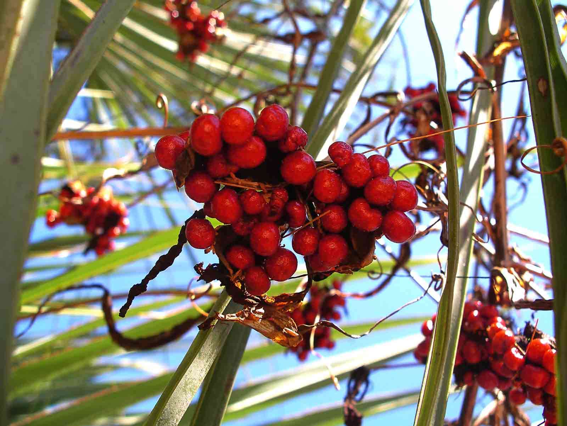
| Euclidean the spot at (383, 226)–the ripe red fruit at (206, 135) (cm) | 4.3 |
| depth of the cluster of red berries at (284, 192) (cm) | 17.5 |
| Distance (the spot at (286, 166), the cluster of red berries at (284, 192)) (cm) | 0.7 |
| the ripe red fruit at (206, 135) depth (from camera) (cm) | 16.4 |
